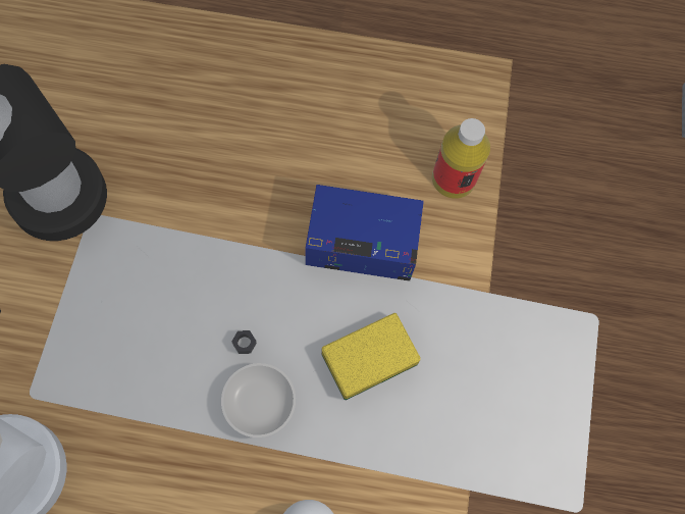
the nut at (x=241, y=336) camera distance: 0.996m
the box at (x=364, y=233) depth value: 0.994m
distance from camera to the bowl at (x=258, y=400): 0.974m
